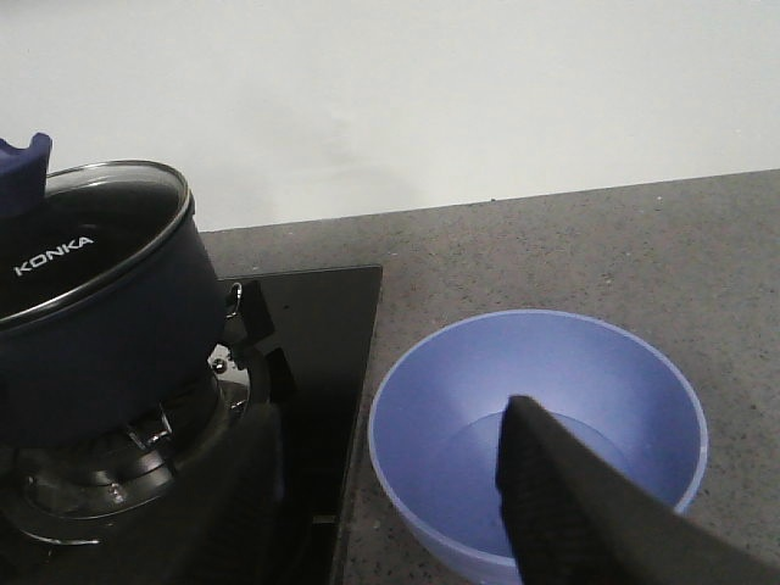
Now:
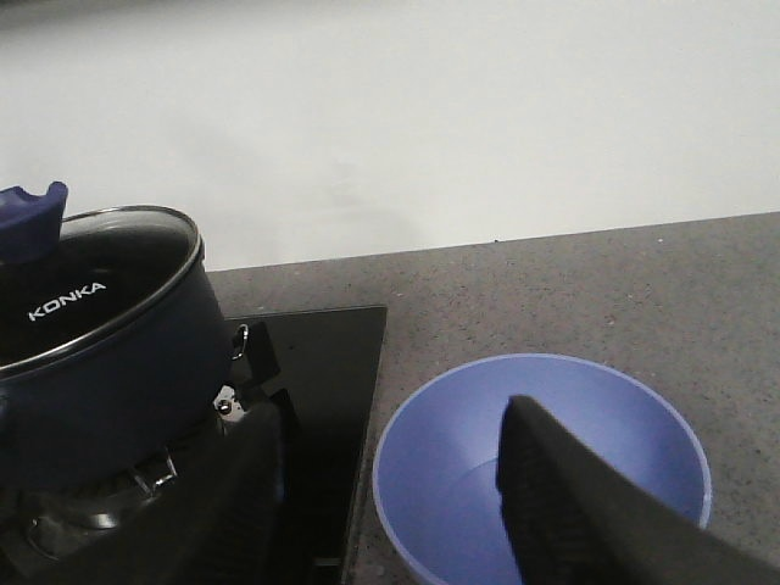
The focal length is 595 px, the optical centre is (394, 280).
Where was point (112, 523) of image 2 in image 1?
[109, 480]
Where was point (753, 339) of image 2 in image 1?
[751, 296]
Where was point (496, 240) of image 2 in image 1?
[493, 199]
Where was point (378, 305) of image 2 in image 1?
[373, 265]
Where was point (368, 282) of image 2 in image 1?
[363, 241]
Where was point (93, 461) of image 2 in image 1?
[86, 418]
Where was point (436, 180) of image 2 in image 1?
[433, 137]
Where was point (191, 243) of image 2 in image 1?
[181, 198]
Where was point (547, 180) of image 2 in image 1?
[546, 137]
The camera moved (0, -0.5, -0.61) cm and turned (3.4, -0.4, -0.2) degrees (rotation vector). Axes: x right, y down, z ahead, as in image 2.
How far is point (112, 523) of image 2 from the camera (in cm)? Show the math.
Match in image 1: (109, 480)
Lens distortion: small
Without the rotation = (109, 480) rotated by (-3.4, 0.4, 0.2) degrees = (107, 518)
Shift in x = 107 - 112 = -5 px, too small to triangulate
Depth by eye ≈ 35.8 cm
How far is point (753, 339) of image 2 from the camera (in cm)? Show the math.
Match in image 1: (751, 296)
Lens distortion: small
Without the rotation = (751, 296) rotated by (-3.4, 0.4, 0.2) degrees = (758, 333)
Shift in y = 333 - 339 = -6 px, too small to triangulate
Depth by eye ≈ 43.1 cm
